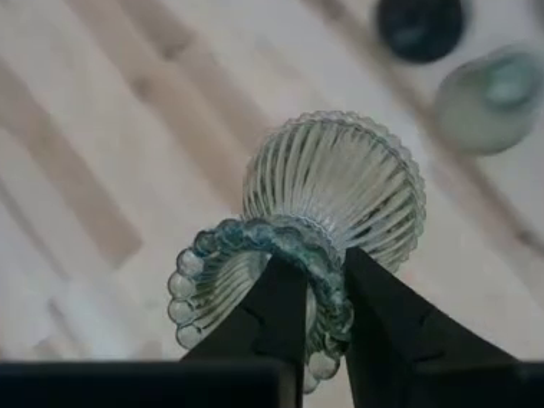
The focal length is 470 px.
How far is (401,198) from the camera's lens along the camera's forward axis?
12.0 cm

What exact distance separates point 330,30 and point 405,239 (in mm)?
331

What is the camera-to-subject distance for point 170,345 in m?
0.455

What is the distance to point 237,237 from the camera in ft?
0.329

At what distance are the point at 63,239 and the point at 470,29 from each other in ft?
1.392

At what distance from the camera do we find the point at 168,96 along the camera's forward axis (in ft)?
1.479

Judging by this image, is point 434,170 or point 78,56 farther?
point 78,56

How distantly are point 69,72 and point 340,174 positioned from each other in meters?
0.447

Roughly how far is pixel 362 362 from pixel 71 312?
469 mm

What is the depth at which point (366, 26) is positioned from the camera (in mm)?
355

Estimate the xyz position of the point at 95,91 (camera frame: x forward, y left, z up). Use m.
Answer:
(0.472, 0.180, 0.115)

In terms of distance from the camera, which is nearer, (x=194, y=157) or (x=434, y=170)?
(x=434, y=170)

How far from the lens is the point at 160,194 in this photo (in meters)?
0.455

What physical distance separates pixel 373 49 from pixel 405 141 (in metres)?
0.085

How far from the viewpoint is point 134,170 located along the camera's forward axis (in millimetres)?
462

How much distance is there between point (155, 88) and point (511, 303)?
372 mm

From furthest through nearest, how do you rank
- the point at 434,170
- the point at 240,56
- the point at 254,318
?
the point at 240,56 → the point at 434,170 → the point at 254,318

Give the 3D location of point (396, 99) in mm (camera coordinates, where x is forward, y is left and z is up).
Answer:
(394, -107, 89)

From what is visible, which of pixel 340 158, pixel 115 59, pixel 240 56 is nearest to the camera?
pixel 340 158

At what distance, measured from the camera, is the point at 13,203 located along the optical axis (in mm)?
501

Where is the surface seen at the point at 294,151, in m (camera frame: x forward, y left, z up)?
(0.120, -0.006, 0.014)

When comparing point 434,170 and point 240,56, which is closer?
point 434,170

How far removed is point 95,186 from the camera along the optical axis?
18.65 inches
